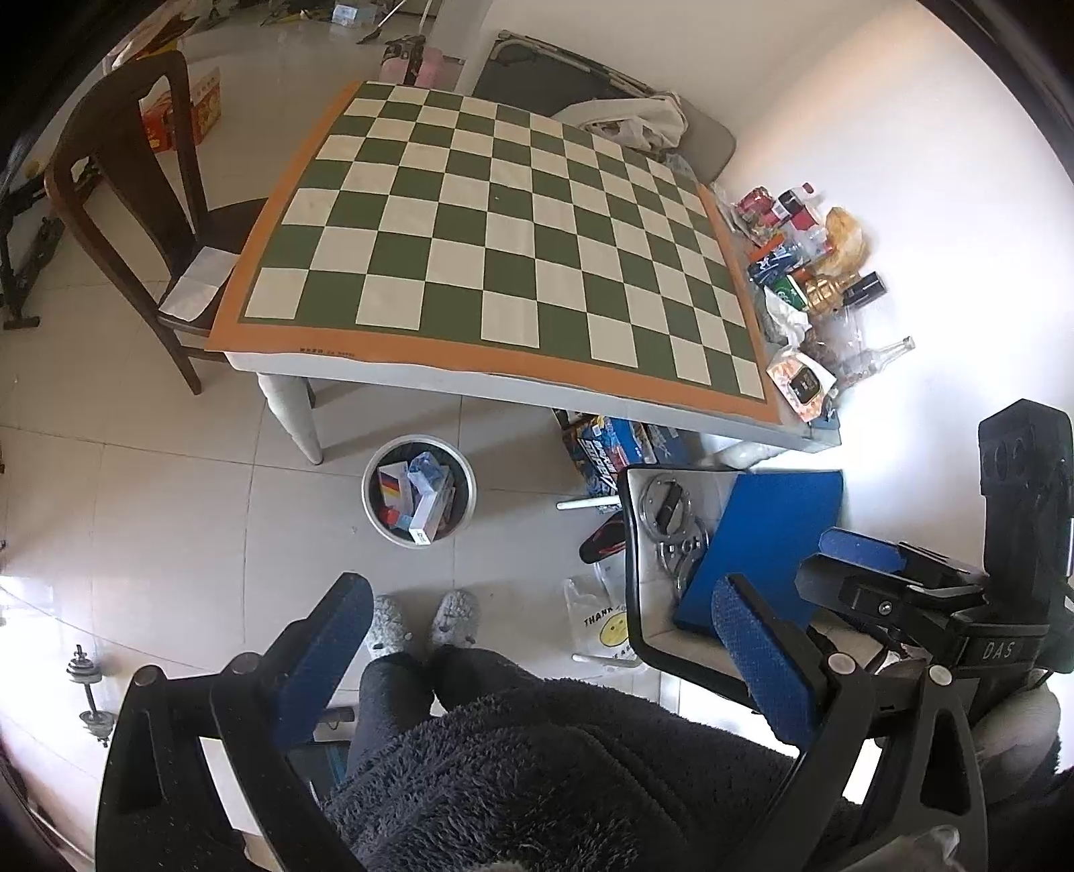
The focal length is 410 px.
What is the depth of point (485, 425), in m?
1.248
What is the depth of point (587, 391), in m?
0.519
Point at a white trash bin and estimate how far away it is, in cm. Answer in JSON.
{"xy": [403, 540], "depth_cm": 81.9}
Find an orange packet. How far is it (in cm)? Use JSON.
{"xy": [803, 383], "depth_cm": 67.4}
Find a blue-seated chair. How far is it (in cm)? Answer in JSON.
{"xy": [772, 530], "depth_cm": 81.8}
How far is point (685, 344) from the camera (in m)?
0.615
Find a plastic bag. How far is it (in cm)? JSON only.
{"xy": [601, 624], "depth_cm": 113.4}
